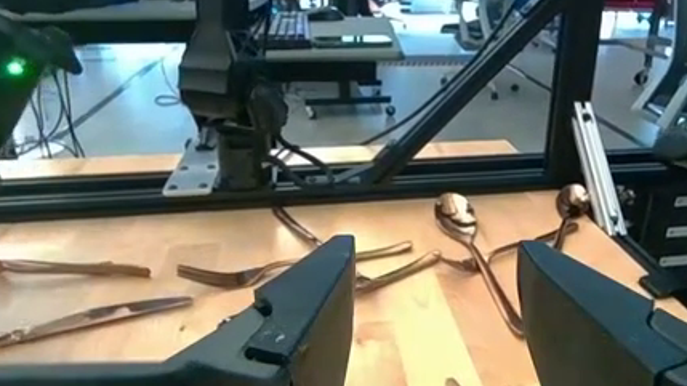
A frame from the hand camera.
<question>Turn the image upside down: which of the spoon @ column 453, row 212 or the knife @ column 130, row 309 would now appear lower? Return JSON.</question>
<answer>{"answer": "the spoon"}</answer>
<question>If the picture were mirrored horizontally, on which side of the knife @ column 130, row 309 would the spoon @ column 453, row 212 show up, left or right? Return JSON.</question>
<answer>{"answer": "left"}</answer>
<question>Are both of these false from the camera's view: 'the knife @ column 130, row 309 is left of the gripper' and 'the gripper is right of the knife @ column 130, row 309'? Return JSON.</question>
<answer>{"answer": "no"}</answer>
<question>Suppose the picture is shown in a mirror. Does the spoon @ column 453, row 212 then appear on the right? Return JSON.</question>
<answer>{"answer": "no"}</answer>
